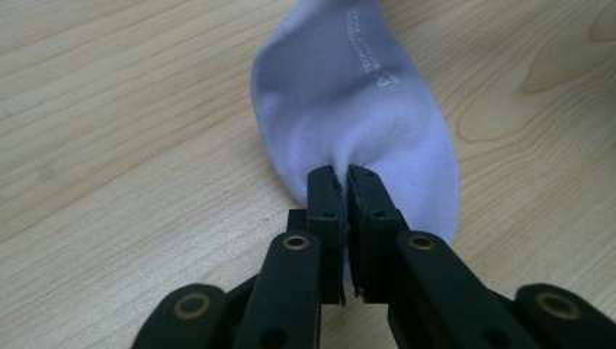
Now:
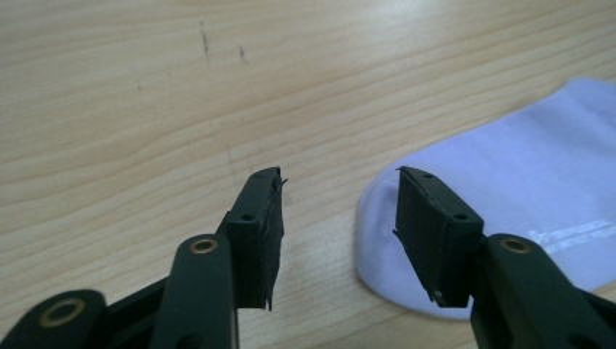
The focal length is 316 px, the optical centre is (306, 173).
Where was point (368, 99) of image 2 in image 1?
[156, 32]
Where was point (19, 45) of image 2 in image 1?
out of view
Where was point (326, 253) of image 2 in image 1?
[101, 230]
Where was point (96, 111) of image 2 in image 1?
out of view
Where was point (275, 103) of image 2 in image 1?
[27, 51]
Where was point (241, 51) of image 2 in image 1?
out of view
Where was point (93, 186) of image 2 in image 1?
out of view
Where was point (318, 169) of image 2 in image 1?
[91, 127]
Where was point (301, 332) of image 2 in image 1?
[67, 335]
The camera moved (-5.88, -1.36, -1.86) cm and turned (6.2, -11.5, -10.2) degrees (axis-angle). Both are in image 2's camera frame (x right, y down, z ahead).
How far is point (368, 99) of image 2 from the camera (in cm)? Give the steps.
In image 1: (156, 32)
Lens distortion: small
With the camera's turn undone = (156, 32) rotated by (-6.2, 11.5, 10.2) degrees = (253, 62)
Shift in x = 253 - 368 = -115 px
Pixels from centre = 253 - 306 = -53 px
Depth = (focal length * move right - pixels from centre * move ahead) / shift = (316 * (-5.88) - (-53) * (-1.86)) / (-115) = (-1858.08 - 98.58) / (-115) = -1956.66 / (-115) = 17.0 cm
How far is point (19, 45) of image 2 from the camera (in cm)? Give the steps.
In image 1: out of view, so can't triangulate
Estimated depth ~ 19.7 cm
